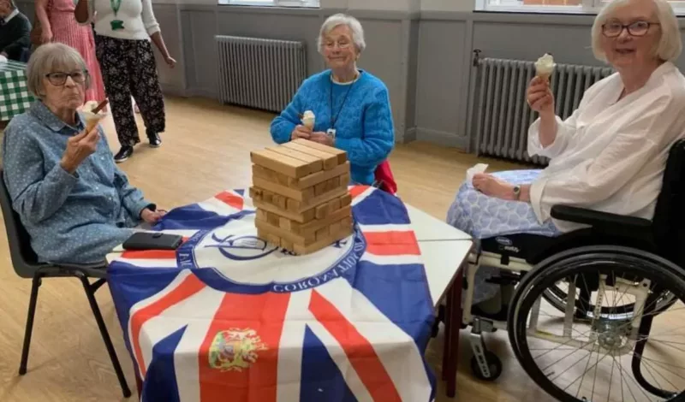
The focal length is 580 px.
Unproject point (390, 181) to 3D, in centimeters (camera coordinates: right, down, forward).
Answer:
(21, -8, 255)

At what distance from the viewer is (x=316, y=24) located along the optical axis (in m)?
5.13

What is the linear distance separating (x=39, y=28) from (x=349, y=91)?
3.91m

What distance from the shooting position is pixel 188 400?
45.5 inches

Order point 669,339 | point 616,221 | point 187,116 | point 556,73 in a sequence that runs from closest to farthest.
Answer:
point 616,221 → point 669,339 → point 556,73 → point 187,116

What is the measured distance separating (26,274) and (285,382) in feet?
3.48

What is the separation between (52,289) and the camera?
2.52m

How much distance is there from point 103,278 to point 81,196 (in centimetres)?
27

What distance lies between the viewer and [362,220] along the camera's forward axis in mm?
1688

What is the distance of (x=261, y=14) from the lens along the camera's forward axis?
5617mm

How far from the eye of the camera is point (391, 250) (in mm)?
1514

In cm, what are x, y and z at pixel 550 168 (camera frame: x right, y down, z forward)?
(65, -10, 182)

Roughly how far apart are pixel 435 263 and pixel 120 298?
75 centimetres

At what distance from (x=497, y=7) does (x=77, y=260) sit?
3.41 metres

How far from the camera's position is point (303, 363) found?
1140 millimetres

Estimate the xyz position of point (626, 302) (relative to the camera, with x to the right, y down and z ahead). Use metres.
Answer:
(0.97, 0.35, 2.01)

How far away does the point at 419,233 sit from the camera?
5.29ft

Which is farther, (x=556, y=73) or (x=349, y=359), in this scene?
(x=556, y=73)

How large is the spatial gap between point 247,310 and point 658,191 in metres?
1.11

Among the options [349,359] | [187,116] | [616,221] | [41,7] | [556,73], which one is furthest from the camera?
[187,116]

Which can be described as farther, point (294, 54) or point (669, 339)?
point (294, 54)

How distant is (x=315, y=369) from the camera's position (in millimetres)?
1143

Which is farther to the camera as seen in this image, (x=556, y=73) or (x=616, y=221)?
(x=556, y=73)
